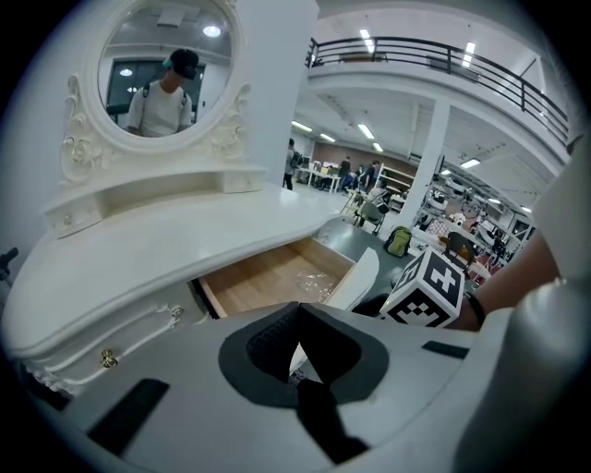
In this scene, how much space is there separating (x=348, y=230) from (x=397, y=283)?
2348 millimetres

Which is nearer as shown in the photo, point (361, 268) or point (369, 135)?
point (361, 268)

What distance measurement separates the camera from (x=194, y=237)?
0.718ft

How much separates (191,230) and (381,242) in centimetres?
257.5

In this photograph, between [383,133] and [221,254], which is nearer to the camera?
[221,254]

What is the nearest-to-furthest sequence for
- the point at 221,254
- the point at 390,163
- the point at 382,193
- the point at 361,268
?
the point at 221,254
the point at 361,268
the point at 382,193
the point at 390,163

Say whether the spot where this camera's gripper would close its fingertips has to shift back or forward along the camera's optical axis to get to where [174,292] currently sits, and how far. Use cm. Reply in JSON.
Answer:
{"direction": "forward", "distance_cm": 6.2}

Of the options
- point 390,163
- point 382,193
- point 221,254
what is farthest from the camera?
point 390,163

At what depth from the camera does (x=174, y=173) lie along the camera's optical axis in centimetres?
29.0

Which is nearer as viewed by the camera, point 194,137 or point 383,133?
point 194,137

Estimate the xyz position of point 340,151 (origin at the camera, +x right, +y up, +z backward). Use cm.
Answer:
(167.6, 321.5, -485.6)

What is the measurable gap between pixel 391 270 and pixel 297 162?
11.159 feet

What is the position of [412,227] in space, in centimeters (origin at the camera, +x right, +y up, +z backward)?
(186.1, 10.3, -188.1)

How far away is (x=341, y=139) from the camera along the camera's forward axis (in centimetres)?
467.0

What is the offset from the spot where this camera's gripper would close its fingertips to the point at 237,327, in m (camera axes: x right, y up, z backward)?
(-0.042, 0.000, 0.043)

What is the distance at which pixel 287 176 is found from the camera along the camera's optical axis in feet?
12.634

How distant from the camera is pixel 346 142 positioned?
4658 millimetres

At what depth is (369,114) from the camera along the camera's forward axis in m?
2.776

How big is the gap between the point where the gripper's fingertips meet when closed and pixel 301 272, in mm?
294

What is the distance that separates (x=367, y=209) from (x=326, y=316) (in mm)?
2822

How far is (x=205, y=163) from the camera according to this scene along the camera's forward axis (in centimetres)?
42.1

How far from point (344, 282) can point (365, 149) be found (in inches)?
236.12

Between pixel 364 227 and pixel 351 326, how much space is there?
3264mm

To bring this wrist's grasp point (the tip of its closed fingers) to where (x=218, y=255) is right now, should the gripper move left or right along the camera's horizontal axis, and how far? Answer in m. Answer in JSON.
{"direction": "left", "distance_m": 0.132}

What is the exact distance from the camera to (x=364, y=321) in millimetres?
73

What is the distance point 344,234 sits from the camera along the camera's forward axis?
2.196 m

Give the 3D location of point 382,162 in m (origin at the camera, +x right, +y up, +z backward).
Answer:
(3.338, 2.819, -4.593)
